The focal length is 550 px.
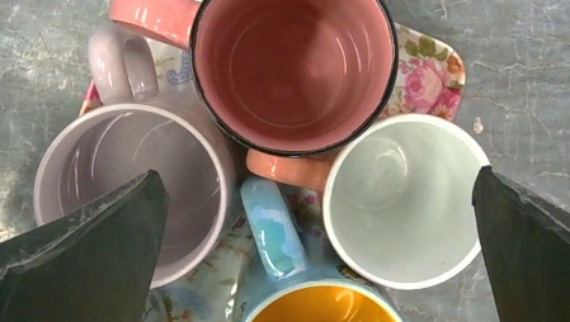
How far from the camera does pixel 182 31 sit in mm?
233

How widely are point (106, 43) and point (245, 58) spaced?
0.090 metres

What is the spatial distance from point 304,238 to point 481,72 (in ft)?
0.561

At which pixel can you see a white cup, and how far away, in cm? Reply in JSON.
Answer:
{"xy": [405, 198], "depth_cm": 33.6}

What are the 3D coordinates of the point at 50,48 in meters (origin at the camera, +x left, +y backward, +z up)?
(0.144, -0.345, 0.070)

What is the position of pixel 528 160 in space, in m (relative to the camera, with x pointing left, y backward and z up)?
(-0.164, -0.357, 0.000)

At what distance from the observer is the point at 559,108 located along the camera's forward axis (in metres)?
0.353

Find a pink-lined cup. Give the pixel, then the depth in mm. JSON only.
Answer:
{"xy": [293, 50], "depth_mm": 337}

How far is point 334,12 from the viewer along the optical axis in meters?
0.305

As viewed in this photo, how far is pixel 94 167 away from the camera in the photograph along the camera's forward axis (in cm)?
32.6

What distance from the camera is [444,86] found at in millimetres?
344

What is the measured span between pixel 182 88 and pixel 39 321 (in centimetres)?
26.5

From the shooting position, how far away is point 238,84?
13.06 inches

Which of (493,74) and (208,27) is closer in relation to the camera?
(208,27)

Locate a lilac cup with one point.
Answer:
(132, 178)

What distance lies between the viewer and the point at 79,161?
301mm

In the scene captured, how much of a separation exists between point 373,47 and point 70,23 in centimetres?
19.8

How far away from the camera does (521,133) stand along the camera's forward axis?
1.165ft

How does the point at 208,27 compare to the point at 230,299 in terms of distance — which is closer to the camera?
the point at 208,27

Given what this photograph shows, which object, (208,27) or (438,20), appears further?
(438,20)
